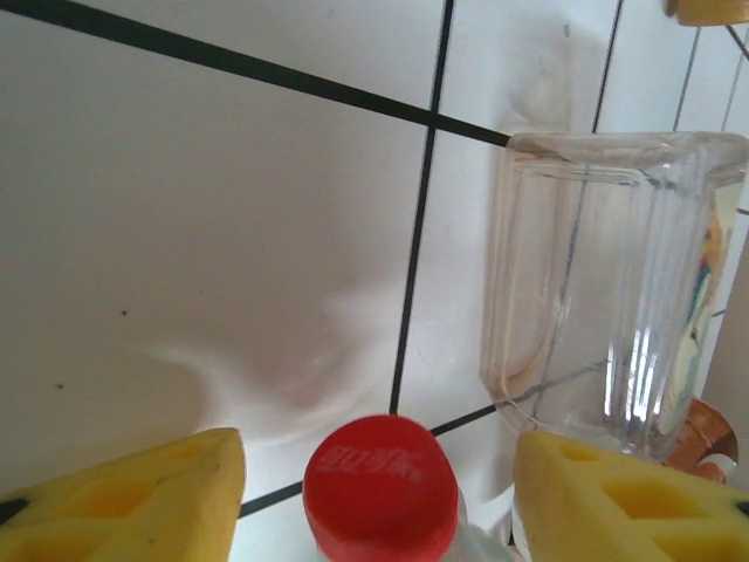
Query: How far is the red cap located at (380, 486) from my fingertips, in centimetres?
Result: approximately 1.7 cm
